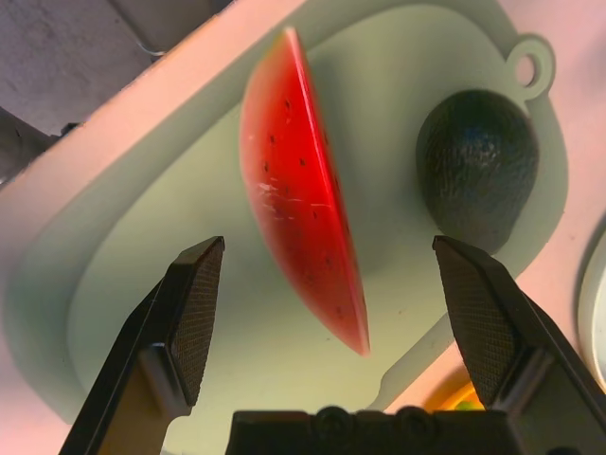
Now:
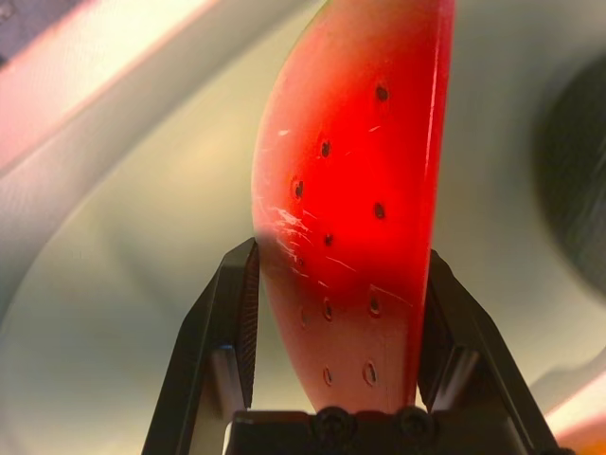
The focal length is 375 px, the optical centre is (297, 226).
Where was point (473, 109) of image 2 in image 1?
[364, 149]
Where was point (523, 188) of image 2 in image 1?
[402, 197]
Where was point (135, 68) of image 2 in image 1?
[148, 134]
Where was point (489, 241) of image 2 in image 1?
[384, 232]
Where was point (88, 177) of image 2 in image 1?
[116, 205]
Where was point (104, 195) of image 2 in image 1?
[127, 217]
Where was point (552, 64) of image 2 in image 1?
[409, 121]
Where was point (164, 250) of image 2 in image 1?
[169, 252]
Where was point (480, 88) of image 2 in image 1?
[367, 137]
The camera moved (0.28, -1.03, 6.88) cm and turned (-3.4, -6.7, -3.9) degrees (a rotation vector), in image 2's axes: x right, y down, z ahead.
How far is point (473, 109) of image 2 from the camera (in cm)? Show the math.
Match in image 1: (364, 149)
Lens distortion: small
With the camera's turn undone = (364, 149) rotated by (3.4, 6.7, 3.9) degrees = (418, 129)
Disparity in x = 418 - 473 = -55 px
Pixels from centre = 418 - 297 = 121 px
Depth = (focal length * move right - pixels from centre * move ahead) / disparity = (375 * 0.28 - 121 * 6.88) / (-55) = (105 - 832.48) / (-55) = -727.48 / (-55) = 13.2 cm
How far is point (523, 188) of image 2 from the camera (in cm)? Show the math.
Match in image 1: (402, 197)
Lens distortion: small
With the camera's turn undone = (402, 197) rotated by (3.4, 6.7, 3.9) degrees = (455, 182)
Disparity in x = 455 - 523 = -68 px
Pixels from centre = 455 - 297 = 158 px
Depth = (focal length * move right - pixels from centre * move ahead) / disparity = (375 * 0.28 - 158 * 6.88) / (-68) = (105 - 1087.04) / (-68) = -982.04 / (-68) = 14.4 cm
